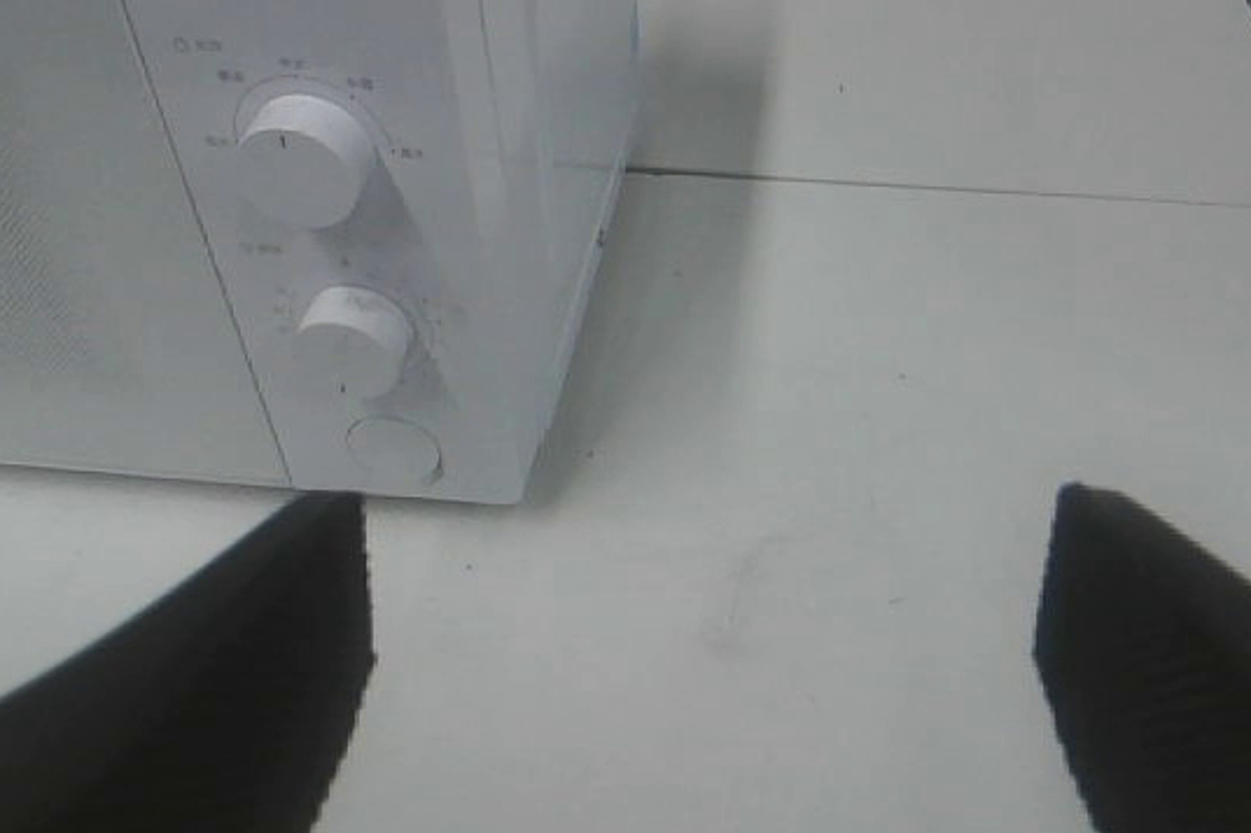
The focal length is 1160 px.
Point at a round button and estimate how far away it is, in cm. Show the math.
Position in the image: (306, 152)
Endpoints: (275, 218), (332, 103)
Apparent span = √((332 − 275)² + (218 − 103)²) = 128 px
True span ≈ 3.9 cm
Distance from the camera = focal length × true span / apparent span = 1160 × 3.9 / 128 = 35.3 cm
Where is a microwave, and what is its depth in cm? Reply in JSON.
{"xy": [295, 12], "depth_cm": 32.4}
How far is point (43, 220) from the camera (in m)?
0.386
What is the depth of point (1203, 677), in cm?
8.9
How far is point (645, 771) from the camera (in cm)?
39.3
